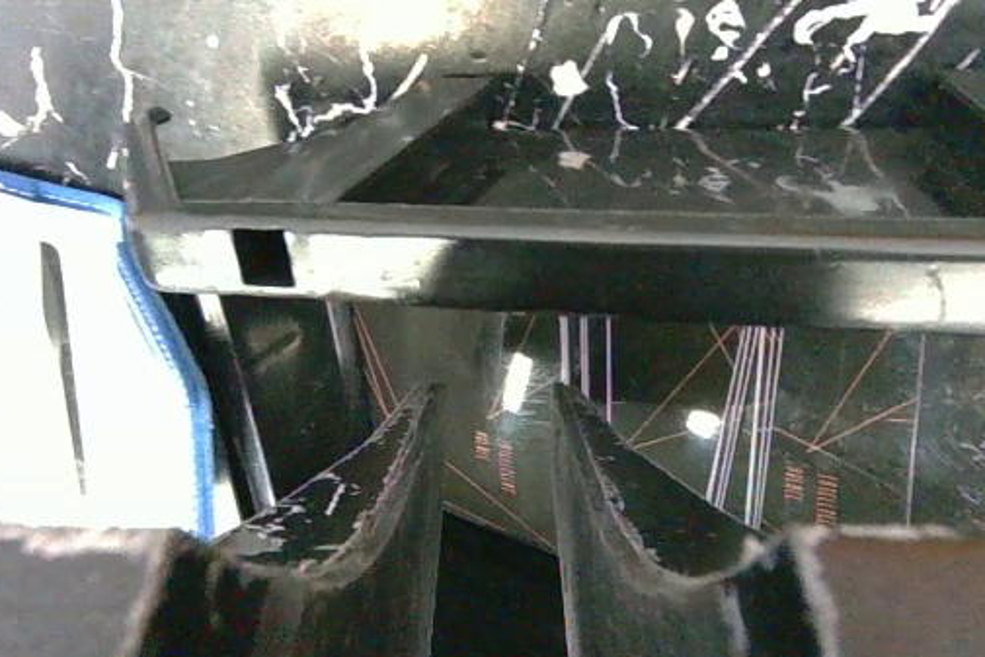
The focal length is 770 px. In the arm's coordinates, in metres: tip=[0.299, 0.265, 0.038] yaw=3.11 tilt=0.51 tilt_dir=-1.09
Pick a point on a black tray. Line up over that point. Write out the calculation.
Black tray: at (658, 268)
Where the gripper would land: (523, 360)
Gap right in the picture ~ 0.031 m
Gap up in the picture ~ 0.052 m
Picture right, in the arm's axes = (cos(yaw), sin(yaw)) = (cos(3.11), sin(3.11)) = (-1.000, 0.032)
Picture up, in the arm's axes = (-sin(yaw), cos(yaw)) = (-0.032, -1.000)
Move = gap right * picture right + gap up * picture up = 0.031 * (-1.000, 0.032) + 0.052 * (-0.032, -1.000) = (-0.033, -0.051) m
Target = tip + move = (0.299, 0.265) + (-0.033, -0.051) = (0.266, 0.214) m
Length of the move = sqrt((-0.033)**2 + (-0.051)**2) = 0.061 m
Lined up already (within 0.02 m)? 0.061 >= 0.02, so no
